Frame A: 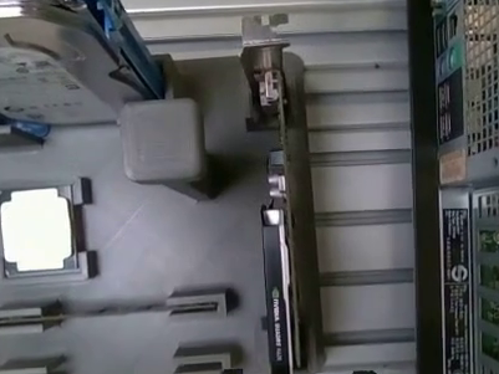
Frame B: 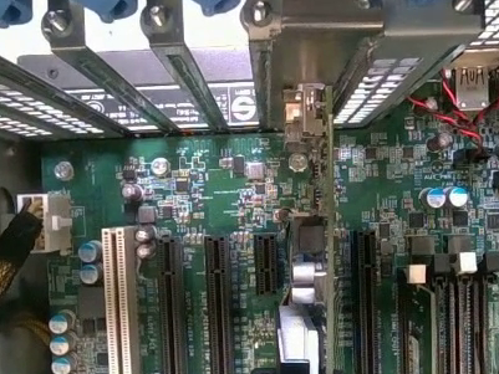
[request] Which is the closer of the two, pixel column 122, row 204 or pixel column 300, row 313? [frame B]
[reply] pixel column 300, row 313
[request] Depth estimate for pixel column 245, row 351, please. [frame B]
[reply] 20.5 centimeters
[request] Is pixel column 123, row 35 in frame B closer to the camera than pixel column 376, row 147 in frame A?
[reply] yes
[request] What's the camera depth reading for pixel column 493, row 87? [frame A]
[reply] 23.1 centimeters
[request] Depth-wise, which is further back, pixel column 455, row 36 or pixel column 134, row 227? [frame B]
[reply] pixel column 134, row 227
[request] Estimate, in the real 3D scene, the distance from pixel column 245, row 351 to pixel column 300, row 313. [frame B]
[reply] 7.3 centimeters
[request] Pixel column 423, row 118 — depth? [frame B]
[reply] 20.6 centimeters
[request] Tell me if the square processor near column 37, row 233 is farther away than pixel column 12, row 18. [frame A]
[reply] yes
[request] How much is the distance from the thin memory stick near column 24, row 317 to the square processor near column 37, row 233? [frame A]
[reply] 5.1 centimeters
